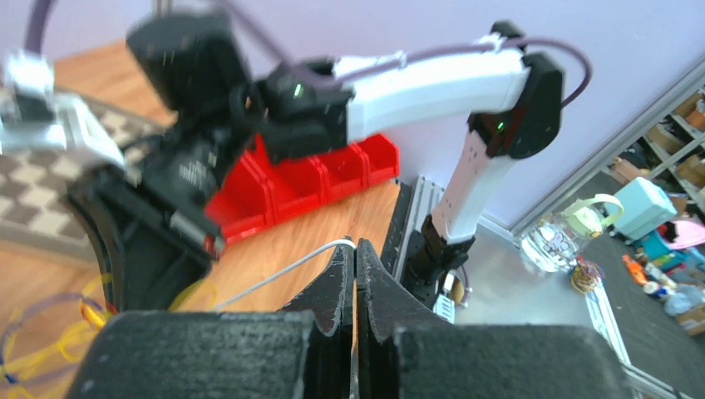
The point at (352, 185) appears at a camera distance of 73.1 cm.
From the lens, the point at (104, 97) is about 64.9 cm away.
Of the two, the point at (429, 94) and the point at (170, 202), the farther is the point at (429, 94).
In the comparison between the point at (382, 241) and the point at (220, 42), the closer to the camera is the point at (220, 42).
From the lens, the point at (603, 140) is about 77.0 cm away.
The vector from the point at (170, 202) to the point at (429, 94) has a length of 23.0 cm.
